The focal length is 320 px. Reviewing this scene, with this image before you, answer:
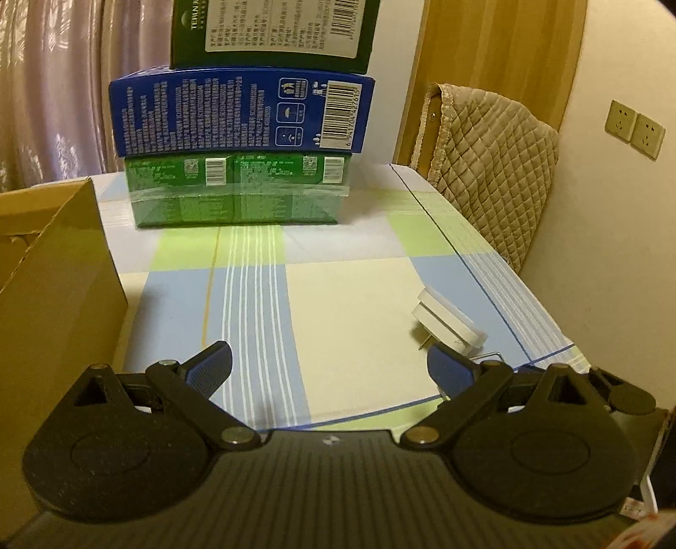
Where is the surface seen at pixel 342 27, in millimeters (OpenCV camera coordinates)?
(11, -237, 245)

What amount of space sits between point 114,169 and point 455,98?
4.362 feet

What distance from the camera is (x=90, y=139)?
3.294 ft

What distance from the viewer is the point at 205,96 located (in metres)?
0.261

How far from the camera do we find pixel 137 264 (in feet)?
0.973

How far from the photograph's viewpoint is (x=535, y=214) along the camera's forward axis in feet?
2.281

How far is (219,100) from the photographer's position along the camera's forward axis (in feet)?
0.879

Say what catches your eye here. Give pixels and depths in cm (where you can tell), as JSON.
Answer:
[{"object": "open cardboard box", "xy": [55, 269]}, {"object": "adapter", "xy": [448, 327], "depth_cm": 23.0}]

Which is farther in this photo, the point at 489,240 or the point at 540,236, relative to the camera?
the point at 540,236

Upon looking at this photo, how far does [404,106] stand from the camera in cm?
53.9

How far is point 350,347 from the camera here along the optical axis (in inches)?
10.19

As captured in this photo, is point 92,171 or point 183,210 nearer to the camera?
point 183,210

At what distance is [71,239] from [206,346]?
0.136 m

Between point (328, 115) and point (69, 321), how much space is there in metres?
0.298

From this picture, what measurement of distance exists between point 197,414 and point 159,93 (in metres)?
0.307

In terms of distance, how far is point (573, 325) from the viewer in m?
0.678

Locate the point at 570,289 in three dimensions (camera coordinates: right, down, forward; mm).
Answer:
(661, 60, 690)

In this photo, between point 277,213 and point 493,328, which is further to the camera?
point 277,213
